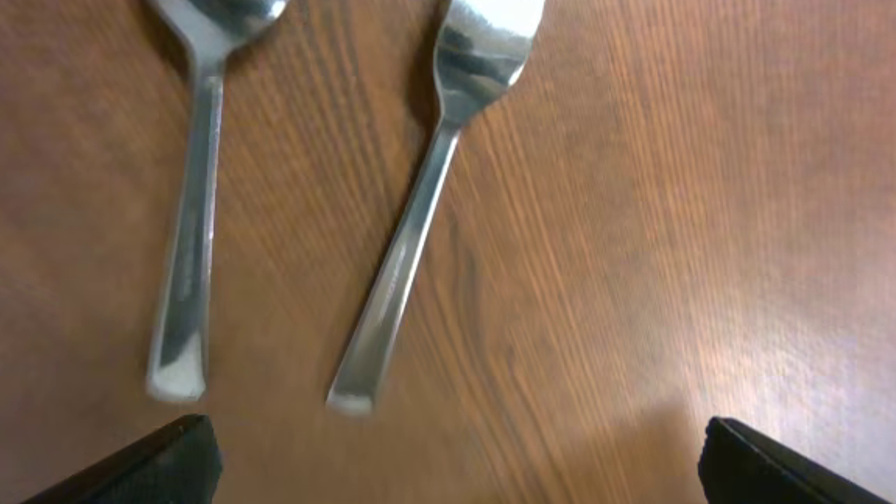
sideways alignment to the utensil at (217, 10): Left by 2.5 inches.
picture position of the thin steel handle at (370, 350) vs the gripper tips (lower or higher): Higher.
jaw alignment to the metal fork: Right by 0.4 inches, up by 2.9 inches.
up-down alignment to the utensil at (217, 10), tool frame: Up by 3.0 inches.
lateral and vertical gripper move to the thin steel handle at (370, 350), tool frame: Left by 1.3 inches, down by 1.7 inches.
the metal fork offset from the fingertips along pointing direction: 3.4 inches.
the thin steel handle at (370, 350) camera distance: 7.6 inches.
